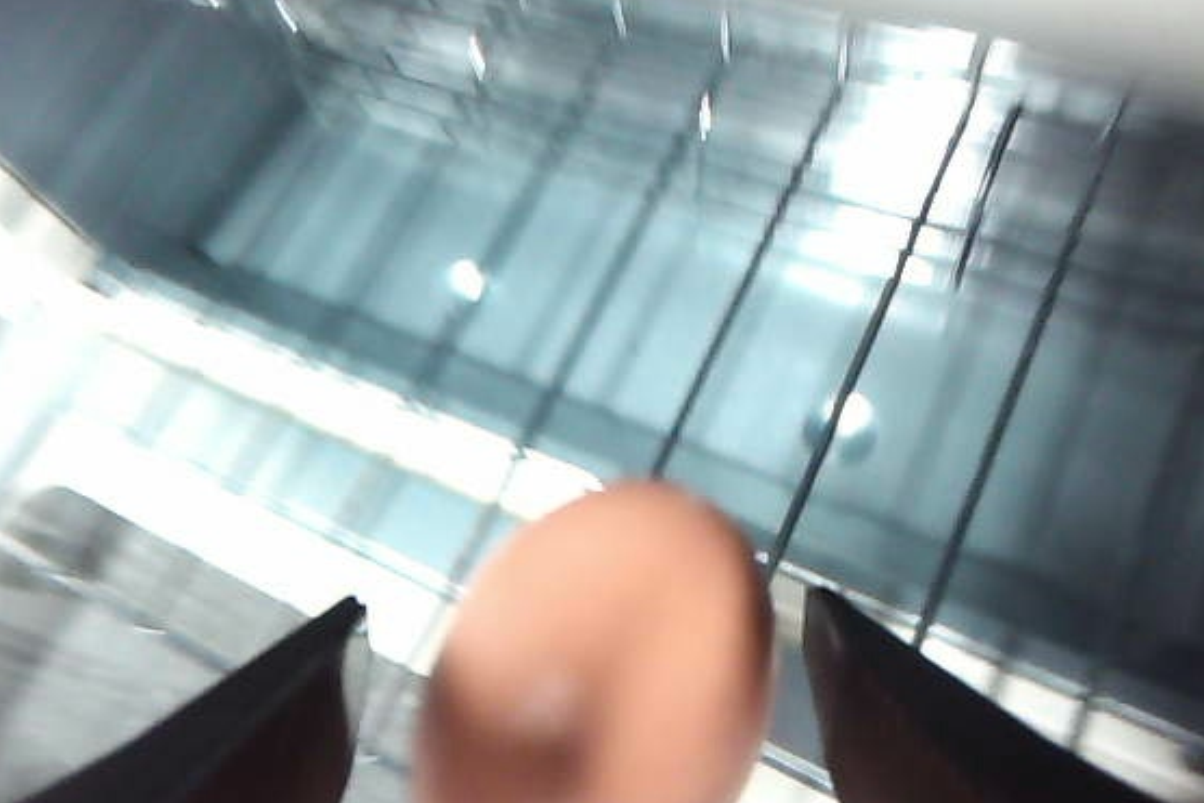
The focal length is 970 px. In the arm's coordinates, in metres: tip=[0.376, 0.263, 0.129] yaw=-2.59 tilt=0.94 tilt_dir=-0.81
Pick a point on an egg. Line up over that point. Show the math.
Egg: at (603, 704)
Going straight down, the gripper lands at: (592, 623)
Offset right in the picture: about 0.005 m
Offset up in the picture: about -0.013 m
Picture right, in the arm's axes = (cos(yaw), sin(yaw)) = (cos(-2.59), sin(-2.59)) = (-0.852, -0.524)
Picture up, in the arm's axes = (-sin(yaw), cos(yaw)) = (0.524, -0.852)
Move = offset right * picture right + offset up * picture up = 0.005 * (-0.852, -0.524) + (-0.013) * (0.524, -0.852) = (-0.011, 0.008) m
Goal = tip + move = (0.376, 0.263) + (-0.011, 0.008) = (0.365, 0.271) m
Length of the move = sqrt((-0.011)^2 + 0.008^2) = 0.014 m
Lined up before the move (within 0.02 m)? 0.014 < 0.02, so yes
